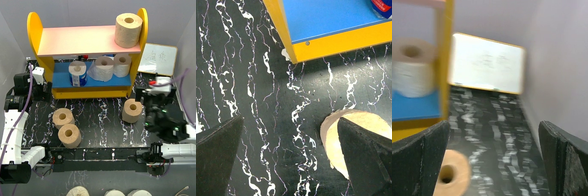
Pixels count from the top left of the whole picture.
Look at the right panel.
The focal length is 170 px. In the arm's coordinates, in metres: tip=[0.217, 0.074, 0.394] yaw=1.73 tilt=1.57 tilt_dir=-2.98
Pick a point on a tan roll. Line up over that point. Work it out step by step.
Tan roll: at (450, 176)
Spot straight below the gripper: (464, 193)
Offset right in the picture ≈ -0.035 m
Offset up in the picture ≈ 0.039 m
Picture right, in the arm's axes = (cos(yaw), sin(yaw)) = (cos(1.73), sin(1.73)) = (-0.159, 0.987)
Picture up, in the arm's axes = (-sin(yaw), cos(yaw)) = (-0.987, -0.159)
Move = offset right * picture right + offset up * picture up = -0.035 * (-0.159, 0.987) + 0.039 * (-0.987, -0.159) = (-0.033, -0.041) m
Target = tip + move = (0.217, 0.074) + (-0.033, -0.041) = (0.184, 0.033) m
Distance to move = sqrt((-0.033)^2 + (-0.041)^2) = 0.053 m
Lined up before moving (within 0.02 m)? 0.053 >= 0.02, so no
